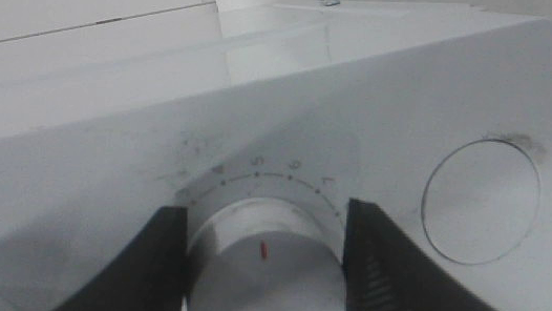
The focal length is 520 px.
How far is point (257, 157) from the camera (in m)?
0.125
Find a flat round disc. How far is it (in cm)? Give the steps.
Location: (480, 201)
Endpoints: (480, 141), (480, 264)
Span in the image = 264 − 141 = 123 px
Physical span ≈ 3.5 cm
Distance from the camera = focal length × physical span ÷ span in the image = 520 × 3.5 ÷ 123 = 14.8 cm
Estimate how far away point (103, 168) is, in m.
0.119
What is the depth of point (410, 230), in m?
0.138
